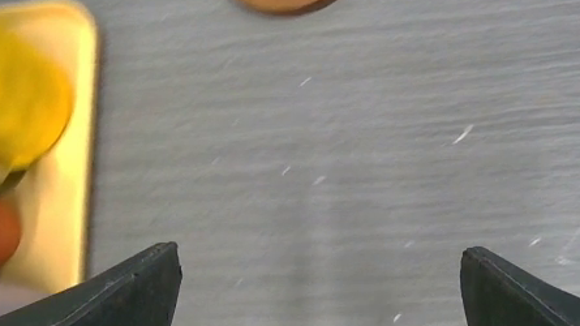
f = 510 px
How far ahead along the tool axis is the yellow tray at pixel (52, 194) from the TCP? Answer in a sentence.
Ignoring sideways offset, the yellow tray at pixel (52, 194) is ahead of the fingertips along the gripper's pointing direction by 12.9 centimetres.

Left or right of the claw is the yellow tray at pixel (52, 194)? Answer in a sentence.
From the hand's current position, the yellow tray at pixel (52, 194) is to the left.

